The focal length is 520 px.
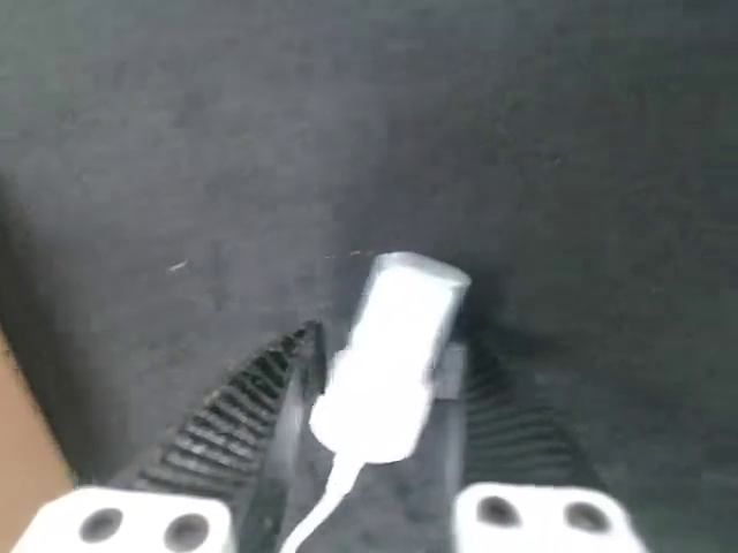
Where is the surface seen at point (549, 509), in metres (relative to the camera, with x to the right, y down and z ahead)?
(0.028, 0.035, 0.078)

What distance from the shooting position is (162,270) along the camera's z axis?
14.6 centimetres

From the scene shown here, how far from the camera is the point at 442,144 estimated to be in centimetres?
11.2

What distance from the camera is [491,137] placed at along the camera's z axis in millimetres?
109

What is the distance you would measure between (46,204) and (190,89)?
0.060 meters

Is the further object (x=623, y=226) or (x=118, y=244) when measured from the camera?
(x=118, y=244)

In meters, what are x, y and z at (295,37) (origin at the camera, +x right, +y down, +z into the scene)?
(-0.014, -0.052, 0.116)

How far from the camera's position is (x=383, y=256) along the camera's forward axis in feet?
0.409

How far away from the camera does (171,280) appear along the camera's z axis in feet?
0.481

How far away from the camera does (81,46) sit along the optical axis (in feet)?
0.444

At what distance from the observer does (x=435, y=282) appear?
11.4 centimetres

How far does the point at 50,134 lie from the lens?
0.477ft

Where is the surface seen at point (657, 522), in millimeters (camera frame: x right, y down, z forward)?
(69, 58, 122)

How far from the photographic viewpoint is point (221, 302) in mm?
143

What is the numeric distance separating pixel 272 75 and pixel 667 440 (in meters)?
0.121

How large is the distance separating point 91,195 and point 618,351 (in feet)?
0.456

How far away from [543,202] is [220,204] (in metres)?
0.077

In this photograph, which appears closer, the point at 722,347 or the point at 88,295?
the point at 722,347

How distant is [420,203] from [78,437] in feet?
0.464

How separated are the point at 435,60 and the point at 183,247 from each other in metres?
0.080

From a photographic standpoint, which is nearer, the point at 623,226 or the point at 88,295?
the point at 623,226
